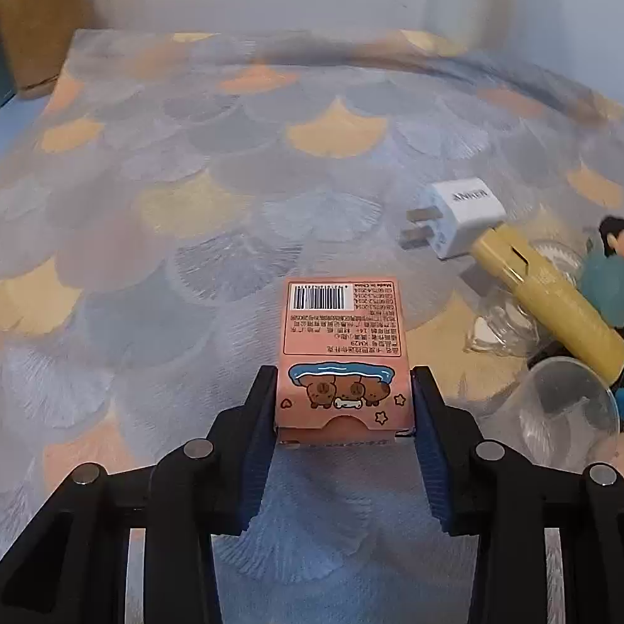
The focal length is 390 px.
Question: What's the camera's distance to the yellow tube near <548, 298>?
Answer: Approximately 12.9 centimeters.

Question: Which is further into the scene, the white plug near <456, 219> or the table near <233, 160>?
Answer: The table is farther.

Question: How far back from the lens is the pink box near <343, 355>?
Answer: 11.3 centimeters, roughly.

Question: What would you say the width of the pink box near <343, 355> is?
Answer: Something like 3.9 centimeters.

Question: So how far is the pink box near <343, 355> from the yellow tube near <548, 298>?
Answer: Estimated: 7.9 centimeters.

